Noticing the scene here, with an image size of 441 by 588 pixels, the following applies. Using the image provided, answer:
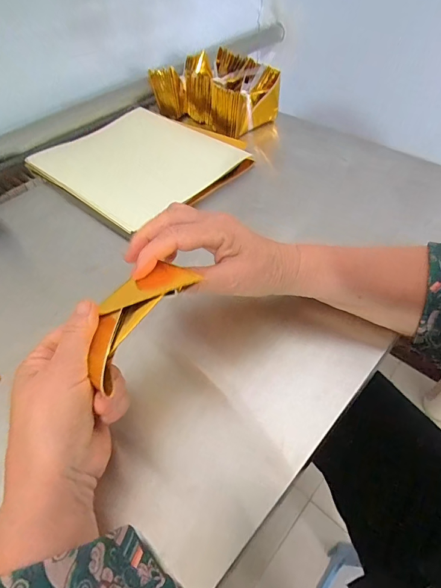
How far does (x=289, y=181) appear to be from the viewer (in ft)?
1.684

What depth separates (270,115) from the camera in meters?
0.598

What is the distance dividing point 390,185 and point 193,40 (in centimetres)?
61.0

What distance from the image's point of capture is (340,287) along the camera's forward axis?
32.3 centimetres

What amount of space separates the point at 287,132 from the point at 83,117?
35.7cm

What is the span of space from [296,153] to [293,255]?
11.38 inches

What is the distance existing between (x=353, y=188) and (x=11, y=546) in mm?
495

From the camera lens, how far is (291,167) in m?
0.526

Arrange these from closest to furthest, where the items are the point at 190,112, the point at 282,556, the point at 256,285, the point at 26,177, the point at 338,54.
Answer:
the point at 256,285, the point at 26,177, the point at 190,112, the point at 338,54, the point at 282,556

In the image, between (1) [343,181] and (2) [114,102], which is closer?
(1) [343,181]

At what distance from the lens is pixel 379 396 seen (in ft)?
1.548

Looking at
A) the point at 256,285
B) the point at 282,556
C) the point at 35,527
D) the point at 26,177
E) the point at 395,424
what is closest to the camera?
the point at 35,527

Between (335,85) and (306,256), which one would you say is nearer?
(306,256)

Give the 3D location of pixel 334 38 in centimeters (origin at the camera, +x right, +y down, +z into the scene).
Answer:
(20.9, -47.0, 68.3)

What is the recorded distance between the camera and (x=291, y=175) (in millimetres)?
518

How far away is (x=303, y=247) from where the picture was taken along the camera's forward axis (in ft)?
1.096

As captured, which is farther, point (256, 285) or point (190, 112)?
point (190, 112)

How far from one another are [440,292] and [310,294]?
0.106 metres

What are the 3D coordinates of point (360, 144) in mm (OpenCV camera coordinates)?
(206, -219, 545)

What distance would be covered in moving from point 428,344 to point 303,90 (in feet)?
2.611

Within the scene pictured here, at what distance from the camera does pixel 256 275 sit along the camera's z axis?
30.4cm

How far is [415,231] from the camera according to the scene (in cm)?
47.2

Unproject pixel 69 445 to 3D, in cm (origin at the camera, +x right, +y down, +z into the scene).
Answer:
(-8.9, 8.9, 21.9)
